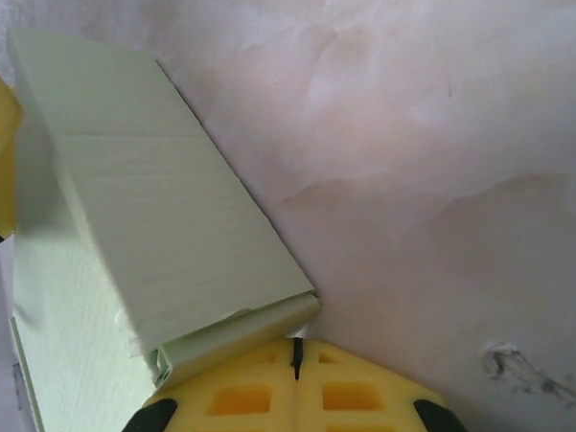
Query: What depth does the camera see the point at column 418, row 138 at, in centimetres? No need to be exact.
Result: roughly 6 cm
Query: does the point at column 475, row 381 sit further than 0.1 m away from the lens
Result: no
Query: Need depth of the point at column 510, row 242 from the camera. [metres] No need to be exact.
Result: roughly 0.05 m
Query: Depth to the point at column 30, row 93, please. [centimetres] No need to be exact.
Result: roughly 9 cm
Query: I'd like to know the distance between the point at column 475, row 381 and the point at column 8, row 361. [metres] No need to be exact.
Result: roughly 0.73 m
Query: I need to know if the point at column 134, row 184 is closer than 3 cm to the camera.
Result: no
